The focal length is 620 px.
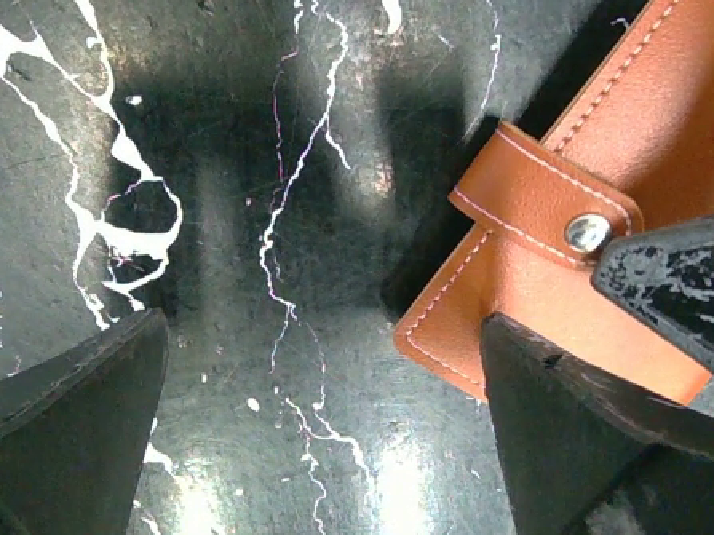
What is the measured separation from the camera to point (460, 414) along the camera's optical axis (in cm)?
17.7

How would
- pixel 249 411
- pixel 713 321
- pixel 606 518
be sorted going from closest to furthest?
1. pixel 606 518
2. pixel 713 321
3. pixel 249 411

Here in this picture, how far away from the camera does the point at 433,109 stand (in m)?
0.143

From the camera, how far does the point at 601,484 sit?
3.42 inches

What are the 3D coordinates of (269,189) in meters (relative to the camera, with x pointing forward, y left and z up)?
(0.145, 0.021, 0.018)

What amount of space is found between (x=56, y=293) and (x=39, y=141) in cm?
3.7

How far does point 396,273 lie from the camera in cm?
15.8

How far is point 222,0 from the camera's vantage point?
12.8 cm

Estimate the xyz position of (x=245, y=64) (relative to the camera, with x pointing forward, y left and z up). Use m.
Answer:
(0.134, 0.024, 0.044)

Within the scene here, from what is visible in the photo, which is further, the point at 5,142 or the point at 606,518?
the point at 5,142

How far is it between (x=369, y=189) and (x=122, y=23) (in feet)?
0.215

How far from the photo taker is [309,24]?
0.433 feet

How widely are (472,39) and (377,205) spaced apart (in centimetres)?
4.3

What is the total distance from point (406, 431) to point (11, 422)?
117 mm

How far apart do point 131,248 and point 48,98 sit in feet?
0.125

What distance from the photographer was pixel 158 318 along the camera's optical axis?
14.3 centimetres

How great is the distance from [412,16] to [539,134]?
0.041 meters

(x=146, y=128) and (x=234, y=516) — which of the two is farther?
(x=234, y=516)

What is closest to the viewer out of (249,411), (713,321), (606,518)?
(606,518)

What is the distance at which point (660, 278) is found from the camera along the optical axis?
0.127 meters

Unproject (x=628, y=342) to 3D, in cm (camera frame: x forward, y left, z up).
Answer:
(15.4, -6.6, -1.8)

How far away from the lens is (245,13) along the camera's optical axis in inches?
5.10

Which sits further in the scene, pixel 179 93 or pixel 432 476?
pixel 432 476
